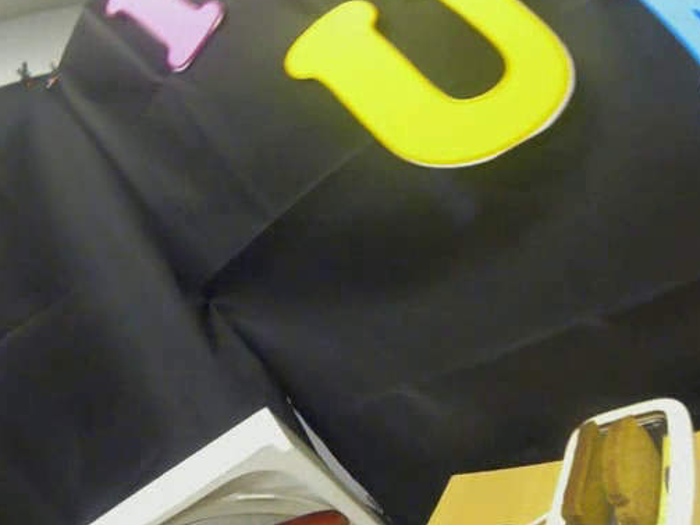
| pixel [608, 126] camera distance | 447 millimeters. |
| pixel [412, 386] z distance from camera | 693 millimeters. |
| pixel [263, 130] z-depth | 639 millimeters. |
